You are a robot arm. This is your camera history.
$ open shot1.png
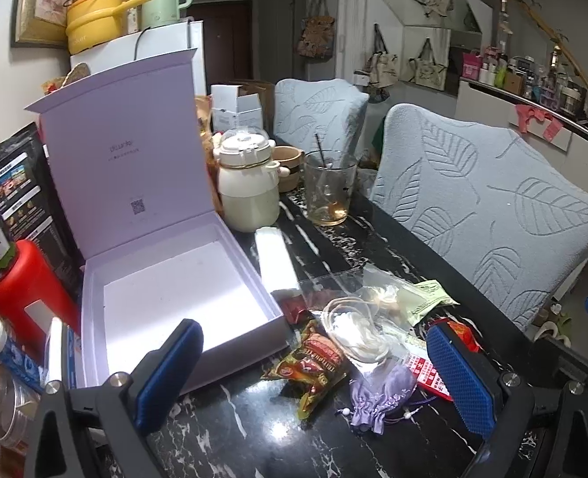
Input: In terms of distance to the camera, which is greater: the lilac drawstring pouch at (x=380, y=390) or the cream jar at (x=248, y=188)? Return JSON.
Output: {"estimate": "cream jar"}
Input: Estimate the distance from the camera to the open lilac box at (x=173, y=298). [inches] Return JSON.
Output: {"estimate_in": 13.1}
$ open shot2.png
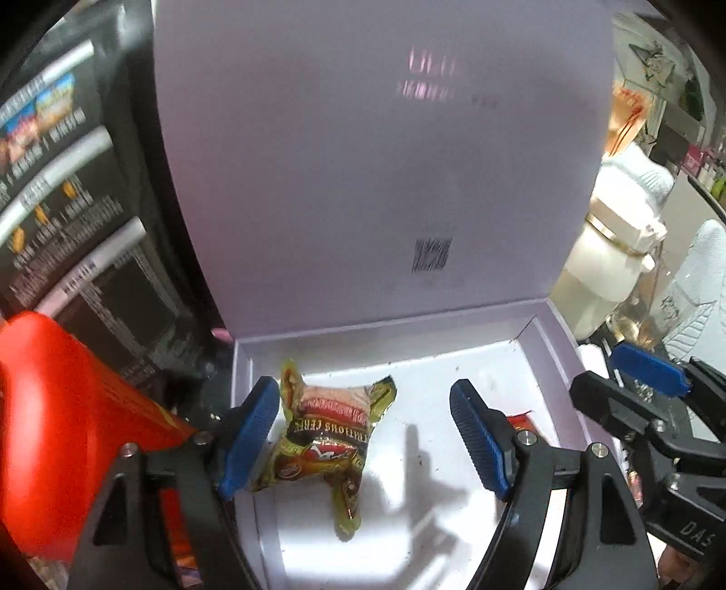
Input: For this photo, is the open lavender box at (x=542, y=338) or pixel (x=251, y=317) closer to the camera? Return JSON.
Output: {"estimate": "pixel (x=251, y=317)"}
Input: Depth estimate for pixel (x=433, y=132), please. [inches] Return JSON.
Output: {"estimate_in": 3.4}
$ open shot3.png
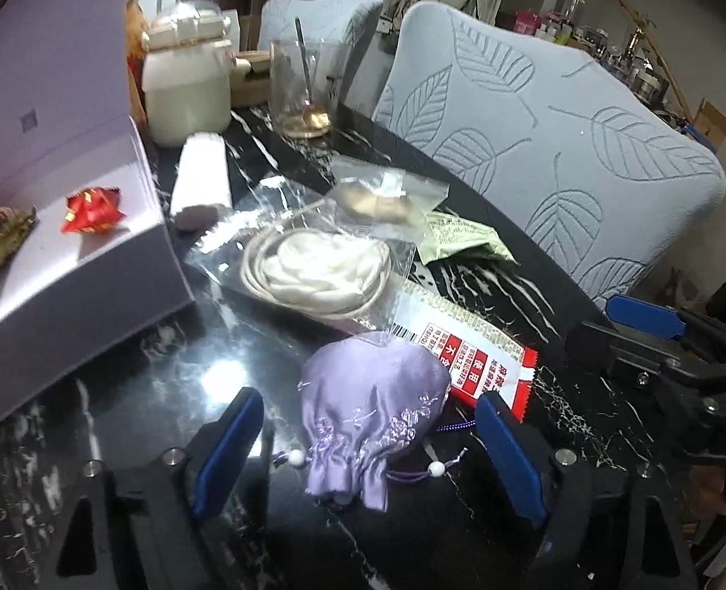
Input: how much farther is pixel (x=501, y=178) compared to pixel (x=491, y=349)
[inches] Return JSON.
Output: {"estimate_in": 6.3}
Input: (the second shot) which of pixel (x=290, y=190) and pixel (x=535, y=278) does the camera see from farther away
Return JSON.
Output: {"estimate": "pixel (x=535, y=278)"}
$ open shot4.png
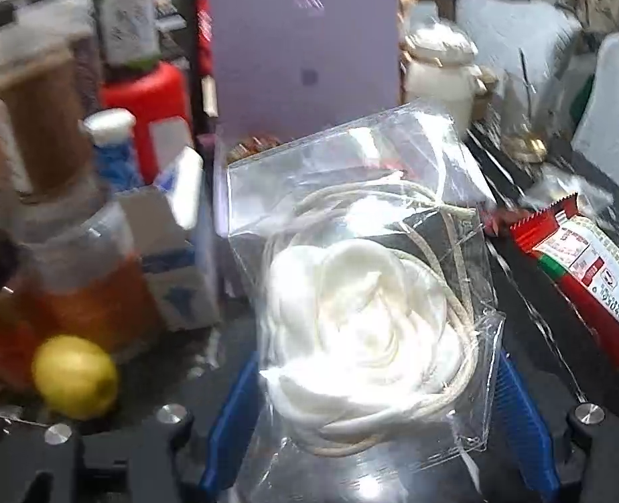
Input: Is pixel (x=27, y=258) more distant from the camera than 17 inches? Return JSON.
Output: {"estimate": false}
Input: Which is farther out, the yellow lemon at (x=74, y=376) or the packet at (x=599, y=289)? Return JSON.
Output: {"estimate": "yellow lemon"}
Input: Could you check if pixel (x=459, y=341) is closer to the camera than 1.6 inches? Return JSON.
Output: {"estimate": false}
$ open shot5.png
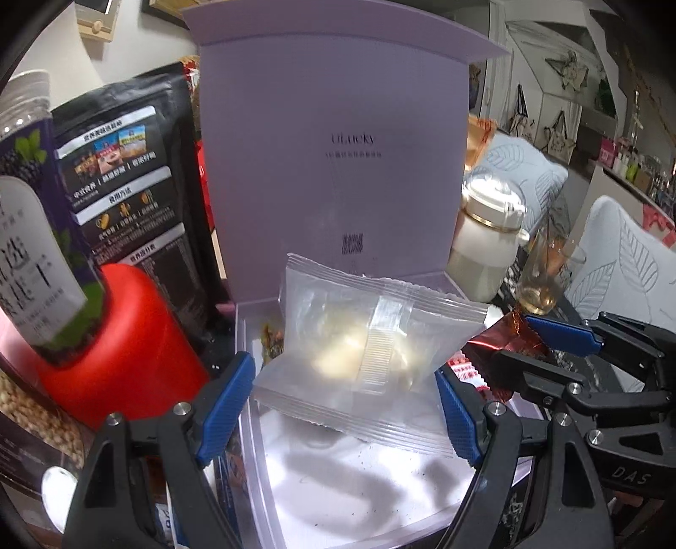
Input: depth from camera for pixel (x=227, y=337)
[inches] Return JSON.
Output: {"estimate_in": 10.2}
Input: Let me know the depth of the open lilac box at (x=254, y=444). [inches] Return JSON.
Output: {"estimate_in": 6.2}
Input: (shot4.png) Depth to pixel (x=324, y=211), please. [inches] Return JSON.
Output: {"estimate_in": 4.7}
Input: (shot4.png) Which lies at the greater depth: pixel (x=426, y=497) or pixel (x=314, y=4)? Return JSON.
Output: {"estimate": "pixel (x=314, y=4)"}
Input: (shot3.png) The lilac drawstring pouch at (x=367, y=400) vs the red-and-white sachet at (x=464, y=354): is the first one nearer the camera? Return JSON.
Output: {"estimate": true}
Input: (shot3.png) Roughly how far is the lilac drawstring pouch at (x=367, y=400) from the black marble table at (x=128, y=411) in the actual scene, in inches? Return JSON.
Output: {"estimate_in": 4.7}
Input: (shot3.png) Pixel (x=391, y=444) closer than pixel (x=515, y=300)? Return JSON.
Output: {"estimate": true}
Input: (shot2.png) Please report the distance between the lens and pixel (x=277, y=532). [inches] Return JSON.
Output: {"estimate_in": 4.9}
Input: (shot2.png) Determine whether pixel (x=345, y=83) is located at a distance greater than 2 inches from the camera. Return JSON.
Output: {"estimate": true}
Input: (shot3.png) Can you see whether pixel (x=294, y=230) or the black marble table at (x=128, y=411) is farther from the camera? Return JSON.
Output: {"estimate": "pixel (x=294, y=230)"}
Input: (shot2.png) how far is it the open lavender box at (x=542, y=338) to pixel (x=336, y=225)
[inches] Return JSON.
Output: {"estimate_in": 6.4}
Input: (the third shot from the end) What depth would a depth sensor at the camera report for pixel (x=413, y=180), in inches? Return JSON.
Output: {"estimate_in": 8.6}
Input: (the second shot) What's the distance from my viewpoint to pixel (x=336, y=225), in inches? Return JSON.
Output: {"estimate_in": 4.2}
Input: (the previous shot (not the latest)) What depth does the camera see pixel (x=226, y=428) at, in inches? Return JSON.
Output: {"estimate_in": 3.1}
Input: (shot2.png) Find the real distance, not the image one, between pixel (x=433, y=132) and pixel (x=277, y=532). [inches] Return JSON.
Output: {"estimate_in": 8.8}
